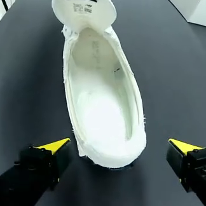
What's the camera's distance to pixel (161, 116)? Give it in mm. Around 216 millimeters.
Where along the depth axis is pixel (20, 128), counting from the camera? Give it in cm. Around 20.3 centimeters.
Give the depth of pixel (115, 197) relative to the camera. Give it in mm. Around 170 millimeters.
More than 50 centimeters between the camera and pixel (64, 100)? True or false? False.
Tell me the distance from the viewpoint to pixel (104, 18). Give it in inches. Around 5.1 inches.
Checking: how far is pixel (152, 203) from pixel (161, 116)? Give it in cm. Around 15.6 centimeters.
